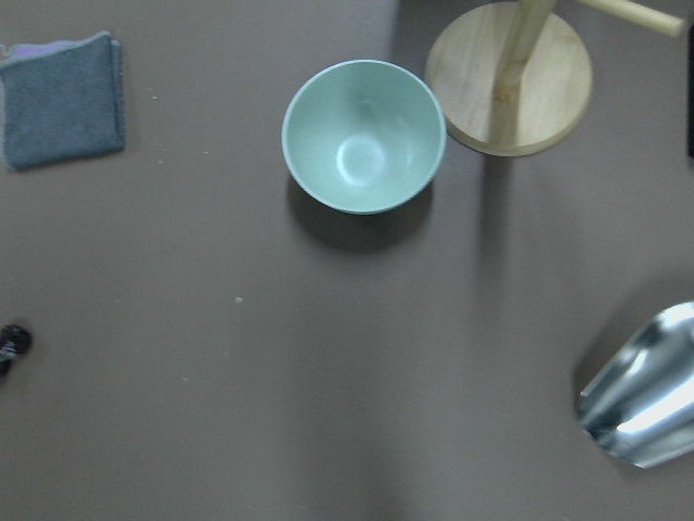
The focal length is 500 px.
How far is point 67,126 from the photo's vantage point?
491 mm

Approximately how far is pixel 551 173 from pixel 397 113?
0.148 m

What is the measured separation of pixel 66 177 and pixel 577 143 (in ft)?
1.594

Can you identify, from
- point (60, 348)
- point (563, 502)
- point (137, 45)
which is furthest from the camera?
point (137, 45)

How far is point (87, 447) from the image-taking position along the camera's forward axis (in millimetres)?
443

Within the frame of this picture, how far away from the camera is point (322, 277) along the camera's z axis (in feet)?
1.481

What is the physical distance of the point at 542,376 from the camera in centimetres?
41.9

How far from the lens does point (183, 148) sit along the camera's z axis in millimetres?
487

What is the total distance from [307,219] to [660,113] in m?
0.333

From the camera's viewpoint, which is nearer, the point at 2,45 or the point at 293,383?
the point at 293,383

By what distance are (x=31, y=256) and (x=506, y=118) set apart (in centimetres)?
46.4

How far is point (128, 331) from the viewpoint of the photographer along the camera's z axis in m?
0.459

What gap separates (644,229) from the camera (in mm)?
433

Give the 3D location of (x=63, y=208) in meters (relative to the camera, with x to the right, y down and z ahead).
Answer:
(-0.277, -0.049, 0.487)

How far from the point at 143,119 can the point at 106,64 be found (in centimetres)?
6.7

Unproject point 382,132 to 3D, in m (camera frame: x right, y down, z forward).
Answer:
(0.031, -0.115, 0.459)

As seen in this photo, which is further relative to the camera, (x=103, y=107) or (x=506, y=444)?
(x=103, y=107)

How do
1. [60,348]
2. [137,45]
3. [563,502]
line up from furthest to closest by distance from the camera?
[137,45]
[60,348]
[563,502]

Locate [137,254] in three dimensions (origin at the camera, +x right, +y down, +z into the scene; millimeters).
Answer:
(-199, -4, 471)

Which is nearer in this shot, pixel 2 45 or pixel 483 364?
pixel 483 364

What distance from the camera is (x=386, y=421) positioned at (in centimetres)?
42.4

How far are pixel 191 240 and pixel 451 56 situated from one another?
297 mm

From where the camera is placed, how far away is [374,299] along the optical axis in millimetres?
443
